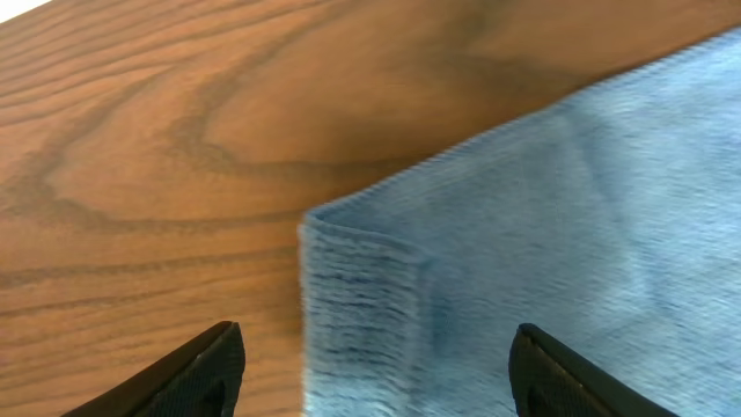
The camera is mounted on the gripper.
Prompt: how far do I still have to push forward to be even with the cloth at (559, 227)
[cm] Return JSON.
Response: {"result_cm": 3.5}

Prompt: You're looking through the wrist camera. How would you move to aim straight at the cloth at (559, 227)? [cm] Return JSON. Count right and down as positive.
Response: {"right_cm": 6.1, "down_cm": -1.4}

